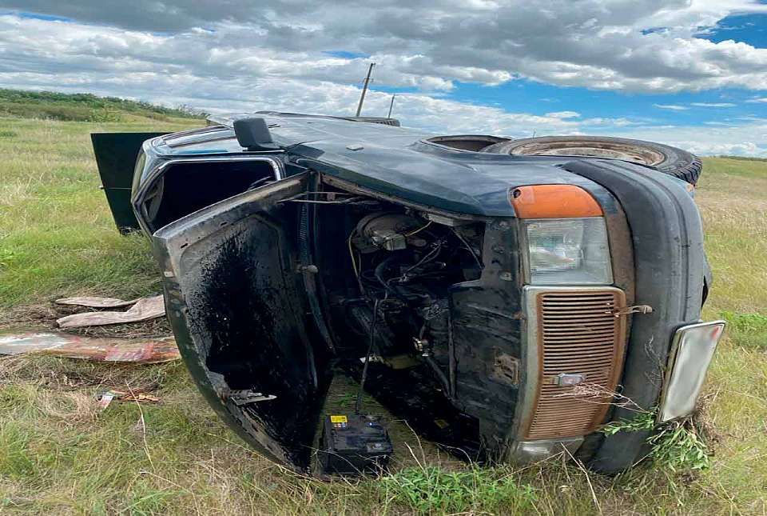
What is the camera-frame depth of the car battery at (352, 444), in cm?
271.3
